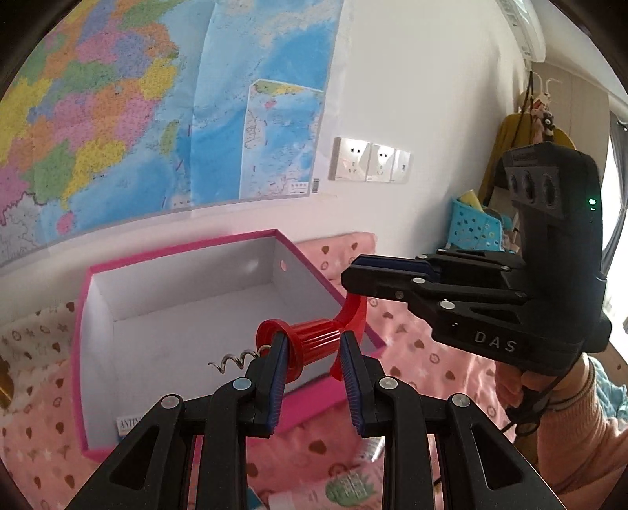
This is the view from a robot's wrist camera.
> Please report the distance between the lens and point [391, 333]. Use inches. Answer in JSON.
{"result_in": 14.5}
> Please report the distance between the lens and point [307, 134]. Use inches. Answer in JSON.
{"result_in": 13.4}
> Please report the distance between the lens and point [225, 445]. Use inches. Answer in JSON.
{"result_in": 1.9}
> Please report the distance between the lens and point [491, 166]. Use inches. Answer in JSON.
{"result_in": 32.5}
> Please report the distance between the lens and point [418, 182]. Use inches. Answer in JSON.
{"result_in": 22.9}
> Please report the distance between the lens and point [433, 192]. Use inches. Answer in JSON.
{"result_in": 25.5}
